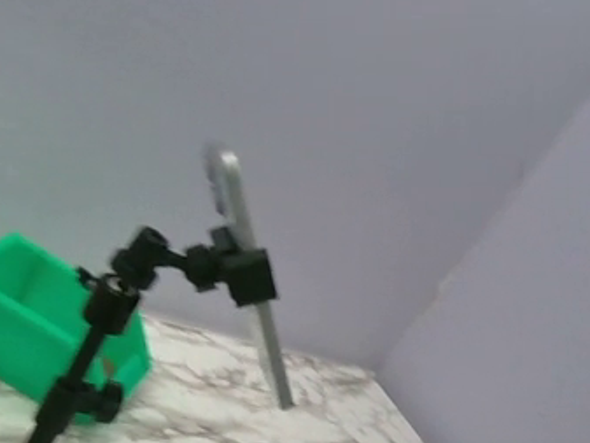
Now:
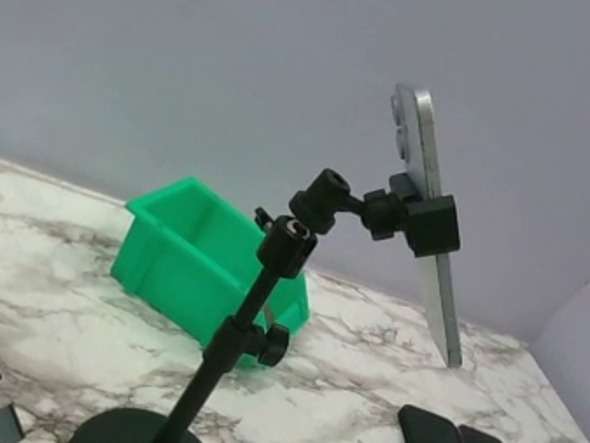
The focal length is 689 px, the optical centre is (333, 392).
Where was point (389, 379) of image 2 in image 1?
[240, 420]
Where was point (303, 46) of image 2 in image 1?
[123, 99]
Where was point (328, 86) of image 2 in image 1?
[152, 138]
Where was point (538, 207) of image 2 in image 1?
[369, 244]
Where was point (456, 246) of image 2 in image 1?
[273, 295]
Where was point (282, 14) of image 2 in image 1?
[98, 69]
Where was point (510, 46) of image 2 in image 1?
[326, 97]
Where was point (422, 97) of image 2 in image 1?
[228, 157]
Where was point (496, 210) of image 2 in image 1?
[330, 249]
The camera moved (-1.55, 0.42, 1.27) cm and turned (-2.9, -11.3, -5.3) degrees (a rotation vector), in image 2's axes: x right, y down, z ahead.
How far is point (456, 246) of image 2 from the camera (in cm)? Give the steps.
In image 1: (273, 295)
Lens distortion: small
Without the rotation = (273, 295) rotated by (2.9, 11.3, 5.3) degrees = (420, 260)
Shift in x = 420 - 456 = -36 px
Pixels from centre = 420 - 333 = 87 px
Depth = (focal length * move right - pixels from centre * move ahead) / shift = (689 * (-1.55) - 87 * 1.27) / (-36) = (-1067.95 - 110.49) / (-36) = -1178.44 / (-36) = 32.7 cm
